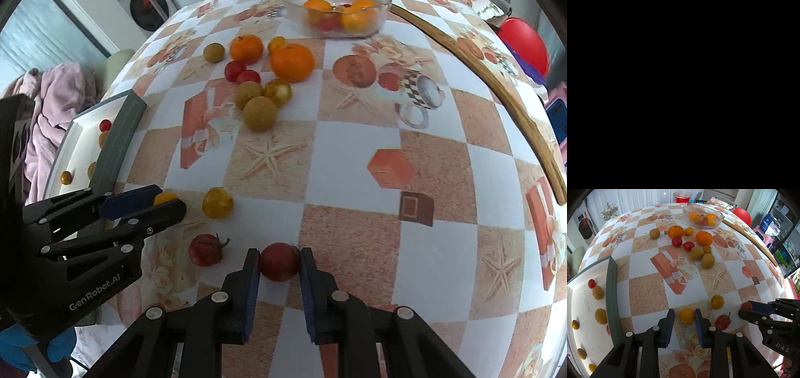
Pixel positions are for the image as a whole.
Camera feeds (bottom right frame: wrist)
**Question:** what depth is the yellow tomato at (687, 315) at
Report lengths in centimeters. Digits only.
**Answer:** 11.2

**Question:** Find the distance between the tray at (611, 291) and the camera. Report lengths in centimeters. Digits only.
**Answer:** 11.0

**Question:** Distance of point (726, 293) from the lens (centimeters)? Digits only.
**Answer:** 14.5

